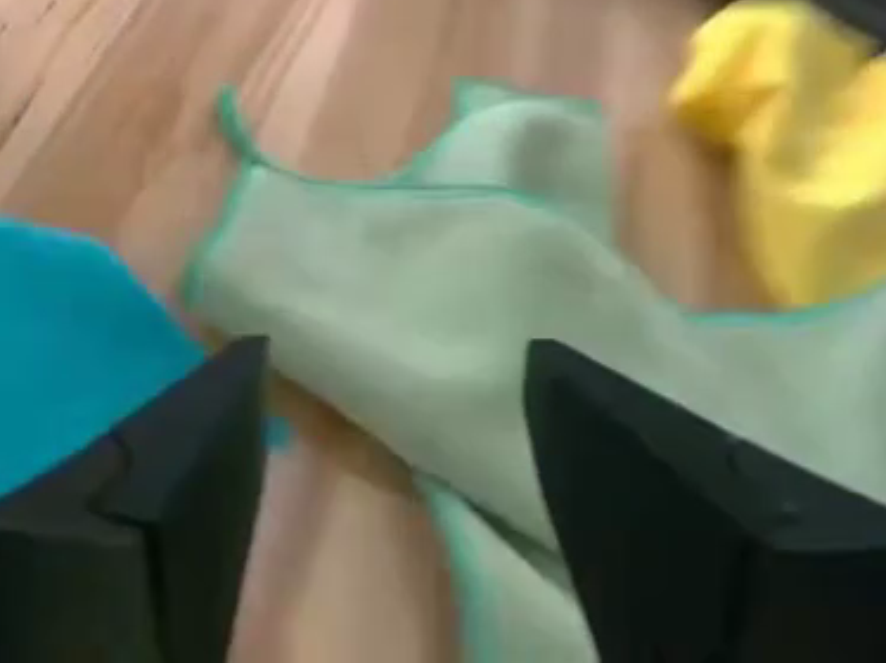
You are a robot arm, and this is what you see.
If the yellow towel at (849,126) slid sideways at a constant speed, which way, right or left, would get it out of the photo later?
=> left
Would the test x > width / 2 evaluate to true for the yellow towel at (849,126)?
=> yes
